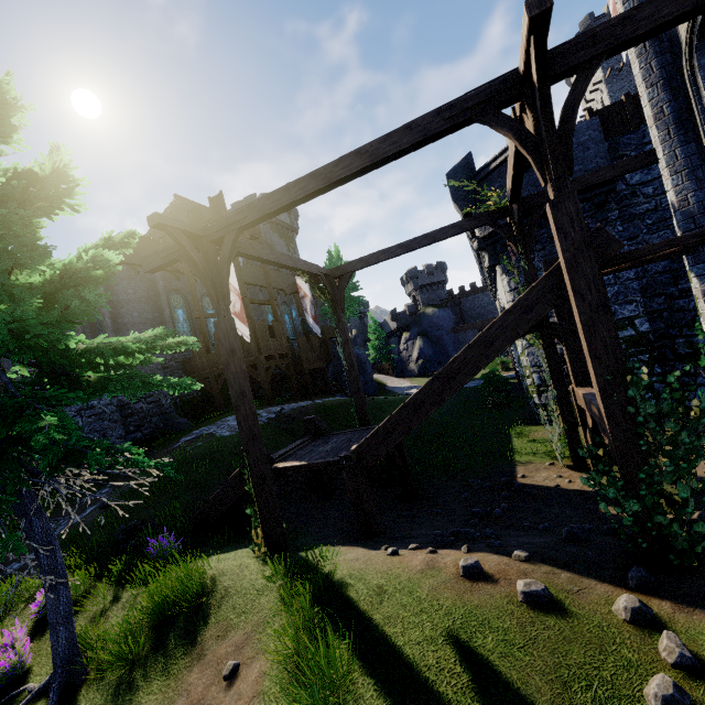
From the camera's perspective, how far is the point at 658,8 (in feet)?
13.8

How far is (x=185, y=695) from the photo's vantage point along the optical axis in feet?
14.7

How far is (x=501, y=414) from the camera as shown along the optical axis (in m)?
18.3

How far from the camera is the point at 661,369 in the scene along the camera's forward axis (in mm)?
12242

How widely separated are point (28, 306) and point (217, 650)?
4976mm

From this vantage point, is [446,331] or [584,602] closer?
[584,602]

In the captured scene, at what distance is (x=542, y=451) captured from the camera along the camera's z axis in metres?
12.1

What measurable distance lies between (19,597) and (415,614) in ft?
31.8

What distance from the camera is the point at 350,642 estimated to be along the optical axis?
12.5 ft

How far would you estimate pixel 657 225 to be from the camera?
12117mm

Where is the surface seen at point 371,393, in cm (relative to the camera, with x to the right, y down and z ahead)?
(232, 497, 4238)

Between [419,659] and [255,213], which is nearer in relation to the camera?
[419,659]

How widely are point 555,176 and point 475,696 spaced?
5.85 meters

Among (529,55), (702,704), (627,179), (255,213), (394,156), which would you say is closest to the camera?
(702,704)

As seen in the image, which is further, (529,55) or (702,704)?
(529,55)

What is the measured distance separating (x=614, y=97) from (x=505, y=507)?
5754 cm

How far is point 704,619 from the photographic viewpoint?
11.9 feet

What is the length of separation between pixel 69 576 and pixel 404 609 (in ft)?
27.9

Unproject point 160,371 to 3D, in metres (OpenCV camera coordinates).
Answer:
(-11.78, 1.18, 21.59)

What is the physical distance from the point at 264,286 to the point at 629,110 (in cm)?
2923

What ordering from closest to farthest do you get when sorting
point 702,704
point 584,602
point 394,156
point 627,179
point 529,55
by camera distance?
1. point 702,704
2. point 584,602
3. point 529,55
4. point 394,156
5. point 627,179

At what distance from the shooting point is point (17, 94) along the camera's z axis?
512 cm

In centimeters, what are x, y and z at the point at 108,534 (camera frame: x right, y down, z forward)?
(-661, 494, 955)
